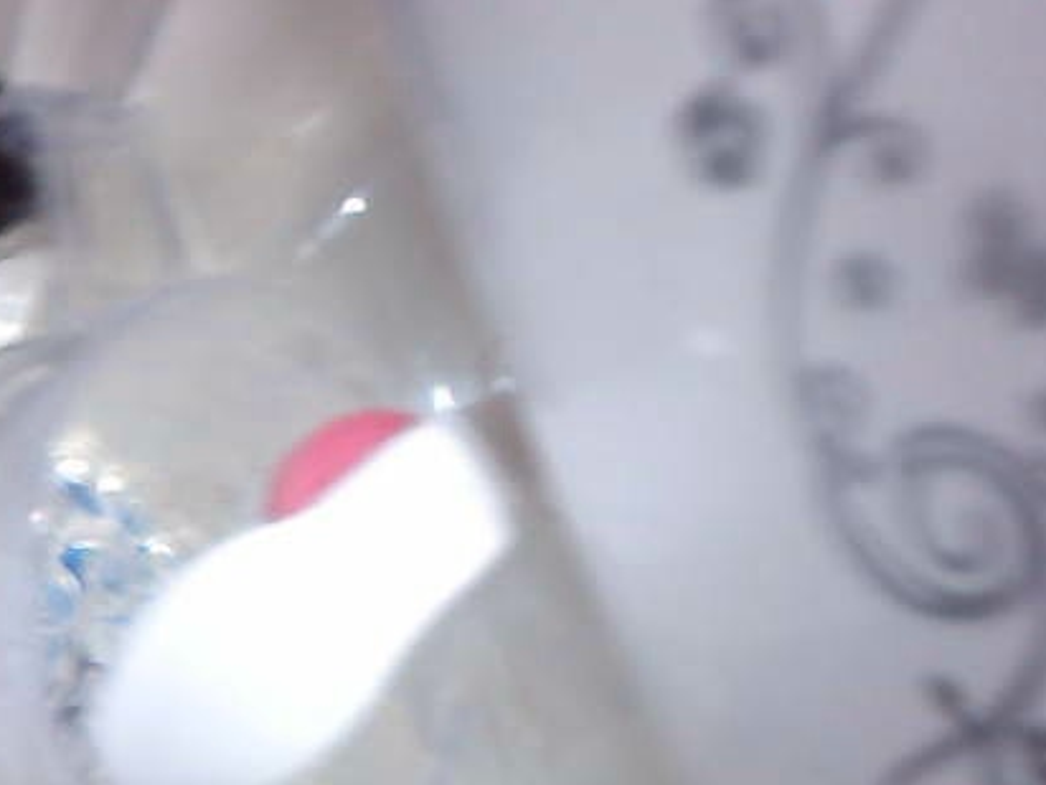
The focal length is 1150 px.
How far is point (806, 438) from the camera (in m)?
0.07
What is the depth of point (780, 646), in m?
0.09
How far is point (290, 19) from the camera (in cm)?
11.9
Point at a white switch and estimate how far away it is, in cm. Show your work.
Position in the image: (300, 618)
Edges: (242, 534), (361, 723)
Size in pixels = sqrt((361 - 242)^2 + (723 - 534)^2) = 223 px
Actual size: about 2.1 cm
Depth = focal length * actual size / size in pixels = 1150 * 2.1 / 223 = 10.8 cm
